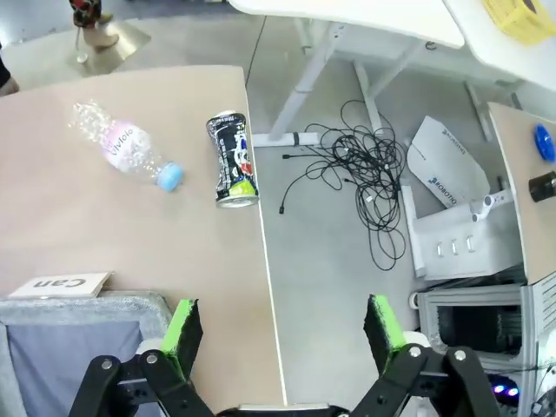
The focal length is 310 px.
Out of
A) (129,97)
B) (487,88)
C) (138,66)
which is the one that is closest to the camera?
(129,97)

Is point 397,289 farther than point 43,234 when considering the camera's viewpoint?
Yes

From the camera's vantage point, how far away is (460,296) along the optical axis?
3.470ft

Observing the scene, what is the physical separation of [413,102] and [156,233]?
178.4 centimetres

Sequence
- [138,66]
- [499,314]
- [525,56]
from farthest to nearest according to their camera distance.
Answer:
1. [138,66]
2. [499,314]
3. [525,56]

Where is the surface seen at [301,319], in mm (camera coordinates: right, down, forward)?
(99, 436, 1255)

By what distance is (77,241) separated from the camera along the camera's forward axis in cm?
33.5

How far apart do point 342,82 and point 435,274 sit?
3.613ft

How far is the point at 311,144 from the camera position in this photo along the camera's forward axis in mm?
1438

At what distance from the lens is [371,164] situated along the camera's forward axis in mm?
1499

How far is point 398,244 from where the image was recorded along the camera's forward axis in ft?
4.72

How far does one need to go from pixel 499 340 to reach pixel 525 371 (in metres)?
0.47

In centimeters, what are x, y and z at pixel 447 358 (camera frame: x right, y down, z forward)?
(5.7, 4.9, 8.8)

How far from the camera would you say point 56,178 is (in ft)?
1.12

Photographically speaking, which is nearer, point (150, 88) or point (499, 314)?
point (150, 88)

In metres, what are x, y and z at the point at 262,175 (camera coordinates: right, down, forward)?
(-0.067, -0.171, 1.355)

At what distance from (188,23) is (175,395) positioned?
73.10 inches

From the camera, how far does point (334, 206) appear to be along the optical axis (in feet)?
4.60

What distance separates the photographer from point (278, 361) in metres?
0.37

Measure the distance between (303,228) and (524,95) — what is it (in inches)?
72.62

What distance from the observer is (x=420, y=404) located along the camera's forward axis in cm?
128.7

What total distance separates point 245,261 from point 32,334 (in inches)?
11.79
